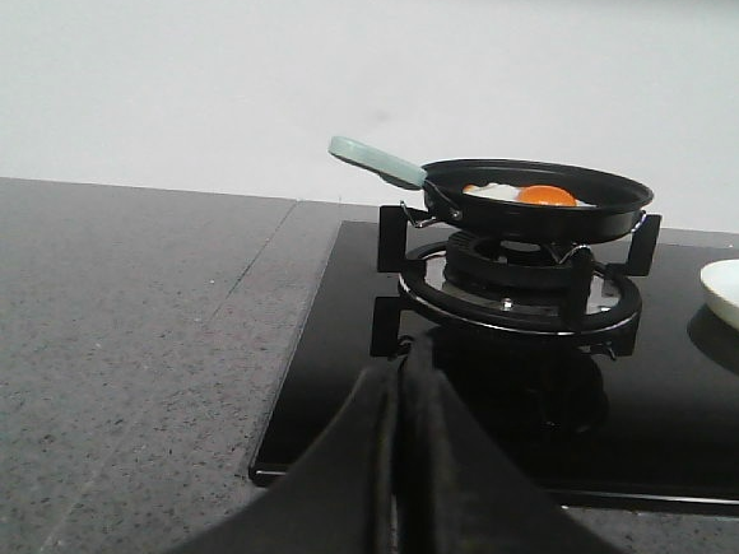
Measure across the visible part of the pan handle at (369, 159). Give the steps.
True span ≈ 6.2 cm
Endpoints: (329, 143), (423, 182)
Span in pixels = √((423 − 329)² + (182 − 143)²) = 102 px
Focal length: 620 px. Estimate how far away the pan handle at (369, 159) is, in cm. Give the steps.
Distance = focal length × true span ÷ span in pixels = 620 × 6.2 ÷ 102 = 37.7 cm
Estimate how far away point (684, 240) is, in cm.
69.6
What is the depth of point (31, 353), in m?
0.34
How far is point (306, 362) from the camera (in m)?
0.34
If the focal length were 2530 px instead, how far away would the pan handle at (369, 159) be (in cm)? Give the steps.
Distance = focal length × true span ÷ span in pixels = 2530 × 6.2 ÷ 102 = 153.8 cm
